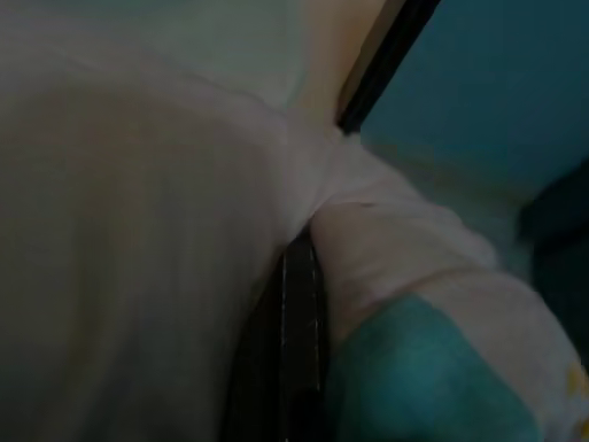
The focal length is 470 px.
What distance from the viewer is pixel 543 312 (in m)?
0.075

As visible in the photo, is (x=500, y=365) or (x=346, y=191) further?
(x=346, y=191)

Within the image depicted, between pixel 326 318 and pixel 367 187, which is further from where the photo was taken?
pixel 367 187

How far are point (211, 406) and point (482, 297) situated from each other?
0.142 feet

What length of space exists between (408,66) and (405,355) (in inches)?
33.39

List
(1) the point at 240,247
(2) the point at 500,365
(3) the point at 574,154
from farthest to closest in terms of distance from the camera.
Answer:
(3) the point at 574,154, (1) the point at 240,247, (2) the point at 500,365

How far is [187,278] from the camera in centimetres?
7.9

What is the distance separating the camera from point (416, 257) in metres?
0.078

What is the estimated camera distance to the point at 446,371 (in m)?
0.062

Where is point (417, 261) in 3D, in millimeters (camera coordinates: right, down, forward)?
(20, 6, 77)

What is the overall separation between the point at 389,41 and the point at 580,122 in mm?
372

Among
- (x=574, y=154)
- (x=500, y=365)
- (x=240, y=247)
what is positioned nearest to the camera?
(x=500, y=365)

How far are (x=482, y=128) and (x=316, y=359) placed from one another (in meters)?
0.908

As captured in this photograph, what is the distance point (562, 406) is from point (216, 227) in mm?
62

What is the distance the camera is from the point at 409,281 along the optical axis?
7.2 cm

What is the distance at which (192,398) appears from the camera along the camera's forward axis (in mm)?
70

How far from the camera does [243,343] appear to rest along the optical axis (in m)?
0.072

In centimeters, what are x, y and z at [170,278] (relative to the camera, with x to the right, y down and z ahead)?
(-2.0, 0.9, 7.7)

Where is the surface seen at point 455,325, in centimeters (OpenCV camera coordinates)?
(2.2, 1.4, 6.4)

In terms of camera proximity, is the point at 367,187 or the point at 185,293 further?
the point at 367,187

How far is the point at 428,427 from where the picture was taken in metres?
0.061

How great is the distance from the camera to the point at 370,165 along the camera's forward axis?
4.65 inches
